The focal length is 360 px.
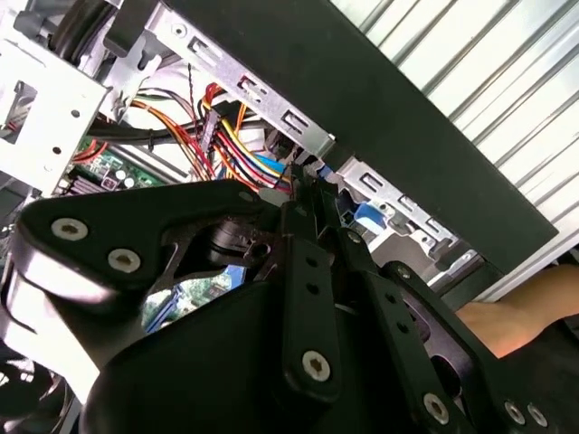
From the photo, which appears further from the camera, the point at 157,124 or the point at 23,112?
the point at 157,124

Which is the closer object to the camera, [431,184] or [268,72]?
[268,72]

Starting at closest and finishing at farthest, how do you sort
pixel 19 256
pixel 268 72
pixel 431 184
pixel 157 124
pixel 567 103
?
pixel 19 256 < pixel 268 72 < pixel 431 184 < pixel 157 124 < pixel 567 103

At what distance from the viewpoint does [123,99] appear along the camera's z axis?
24.4cm

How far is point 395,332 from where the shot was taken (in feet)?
0.265

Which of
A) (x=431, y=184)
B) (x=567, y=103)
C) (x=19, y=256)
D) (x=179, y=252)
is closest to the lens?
(x=19, y=256)

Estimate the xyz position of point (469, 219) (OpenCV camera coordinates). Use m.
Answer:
(0.092, 0.002, 0.180)

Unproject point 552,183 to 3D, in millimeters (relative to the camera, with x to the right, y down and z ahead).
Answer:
(286, -34, 383)

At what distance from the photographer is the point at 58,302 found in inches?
2.58

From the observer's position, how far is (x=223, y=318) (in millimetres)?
72

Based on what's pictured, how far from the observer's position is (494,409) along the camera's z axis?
0.255 feet

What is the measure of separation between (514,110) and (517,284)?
0.242 metres

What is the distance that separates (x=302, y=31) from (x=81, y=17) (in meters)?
0.090

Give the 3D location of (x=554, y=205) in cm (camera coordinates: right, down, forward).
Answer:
(29.9, -1.1, 39.8)

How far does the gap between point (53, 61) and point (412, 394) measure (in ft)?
0.531

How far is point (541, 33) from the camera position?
0.302m

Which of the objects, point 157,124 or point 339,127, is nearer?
point 339,127

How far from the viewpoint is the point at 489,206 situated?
177 millimetres

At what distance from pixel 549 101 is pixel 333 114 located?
304 millimetres

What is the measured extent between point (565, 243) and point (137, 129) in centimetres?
48.7

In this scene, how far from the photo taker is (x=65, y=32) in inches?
5.71

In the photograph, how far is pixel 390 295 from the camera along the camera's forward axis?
0.310ft

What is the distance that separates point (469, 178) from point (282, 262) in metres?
0.119
